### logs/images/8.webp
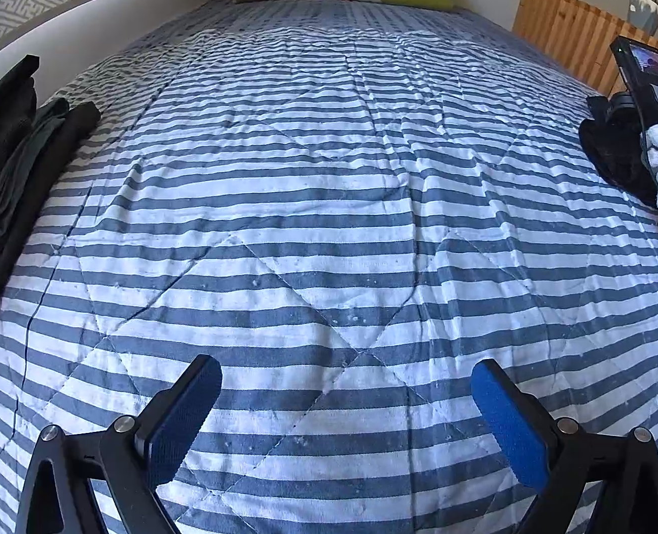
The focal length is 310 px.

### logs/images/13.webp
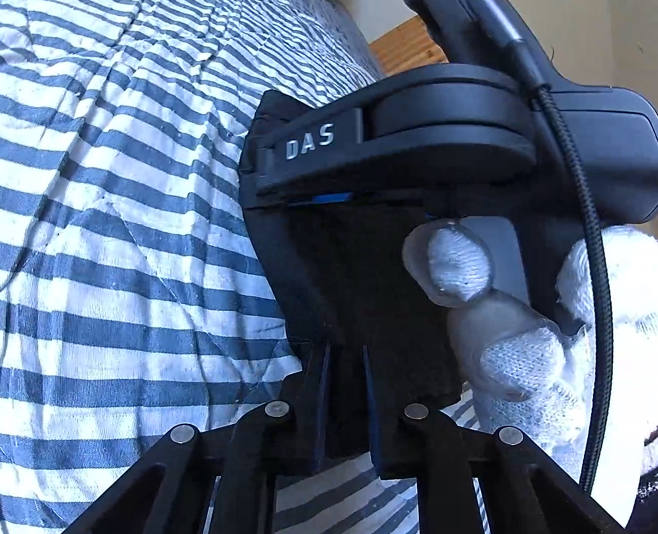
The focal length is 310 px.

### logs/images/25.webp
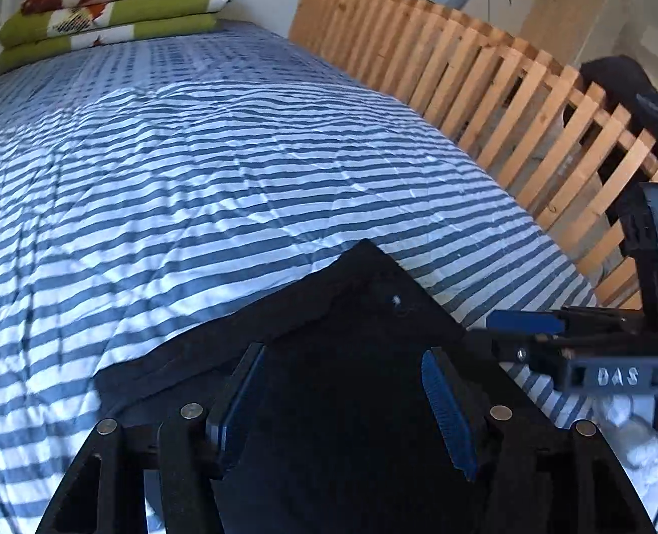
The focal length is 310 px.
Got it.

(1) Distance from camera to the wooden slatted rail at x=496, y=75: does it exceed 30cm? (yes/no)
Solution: yes
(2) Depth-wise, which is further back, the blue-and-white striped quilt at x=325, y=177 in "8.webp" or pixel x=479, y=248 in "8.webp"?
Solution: the blue-and-white striped quilt at x=325, y=177 in "8.webp"
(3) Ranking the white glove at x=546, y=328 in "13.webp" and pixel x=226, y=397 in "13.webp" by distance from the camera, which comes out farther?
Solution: pixel x=226, y=397 in "13.webp"
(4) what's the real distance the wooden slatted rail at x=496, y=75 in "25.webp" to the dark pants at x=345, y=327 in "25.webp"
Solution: around 51.9cm
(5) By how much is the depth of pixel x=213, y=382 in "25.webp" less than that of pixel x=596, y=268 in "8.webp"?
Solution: 4.5cm
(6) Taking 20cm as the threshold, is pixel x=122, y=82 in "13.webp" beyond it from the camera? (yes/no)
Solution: no
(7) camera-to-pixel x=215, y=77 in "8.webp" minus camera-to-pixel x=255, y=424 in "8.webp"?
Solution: around 21.0cm
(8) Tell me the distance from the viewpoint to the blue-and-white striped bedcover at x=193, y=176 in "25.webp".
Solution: around 25.0cm
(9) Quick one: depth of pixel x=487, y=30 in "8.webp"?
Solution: around 69.4cm
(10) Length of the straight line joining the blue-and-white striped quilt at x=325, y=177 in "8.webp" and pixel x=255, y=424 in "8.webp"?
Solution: around 17.7cm
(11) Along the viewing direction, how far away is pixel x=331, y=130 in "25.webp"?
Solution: around 37.5cm
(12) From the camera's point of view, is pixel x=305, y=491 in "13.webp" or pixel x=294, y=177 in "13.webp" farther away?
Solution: pixel x=305, y=491 in "13.webp"
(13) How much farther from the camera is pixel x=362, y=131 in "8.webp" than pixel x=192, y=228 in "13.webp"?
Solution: 13.4cm
